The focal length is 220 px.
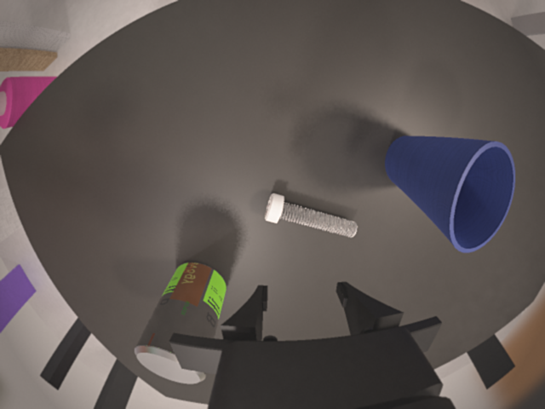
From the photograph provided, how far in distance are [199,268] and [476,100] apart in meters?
0.375

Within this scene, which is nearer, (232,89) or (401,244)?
(232,89)

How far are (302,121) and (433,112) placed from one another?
0.140 metres

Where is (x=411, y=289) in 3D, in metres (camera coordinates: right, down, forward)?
(0.201, 0.122, 0.252)

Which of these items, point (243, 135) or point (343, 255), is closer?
point (243, 135)

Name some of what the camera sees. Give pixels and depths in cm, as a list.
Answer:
- bolt (307, 217): 18.8 cm
- cup (442, 181): 9.7 cm
- can (181, 314): 15.9 cm

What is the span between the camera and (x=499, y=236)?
0.222m

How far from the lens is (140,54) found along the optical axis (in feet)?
0.479

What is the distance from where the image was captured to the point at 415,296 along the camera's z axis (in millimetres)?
260

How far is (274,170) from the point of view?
19.1 centimetres

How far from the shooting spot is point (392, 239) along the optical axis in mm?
218

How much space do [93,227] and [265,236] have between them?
233 millimetres

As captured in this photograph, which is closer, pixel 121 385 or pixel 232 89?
pixel 232 89

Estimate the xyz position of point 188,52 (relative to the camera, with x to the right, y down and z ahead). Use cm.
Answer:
(-7.4, -13.5, 14.9)

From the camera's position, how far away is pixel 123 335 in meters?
0.322

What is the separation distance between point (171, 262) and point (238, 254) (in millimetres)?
87

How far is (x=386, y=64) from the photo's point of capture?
0.491 ft

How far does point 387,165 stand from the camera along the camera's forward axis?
180 mm
